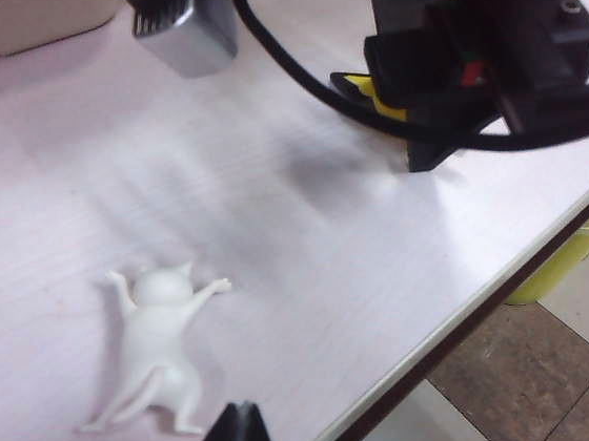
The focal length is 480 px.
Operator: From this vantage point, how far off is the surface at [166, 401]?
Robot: Roughly 0.138 m.
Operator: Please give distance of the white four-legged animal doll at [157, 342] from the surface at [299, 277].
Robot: Approximately 0.056 m.
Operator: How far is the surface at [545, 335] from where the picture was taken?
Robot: The camera is 0.906 m from the surface at [545, 335].
